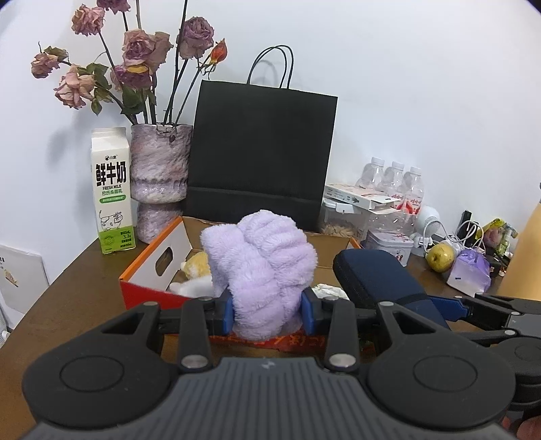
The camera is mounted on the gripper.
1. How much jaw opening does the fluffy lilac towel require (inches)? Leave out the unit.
2.6
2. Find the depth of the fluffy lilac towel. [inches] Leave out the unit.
5.1
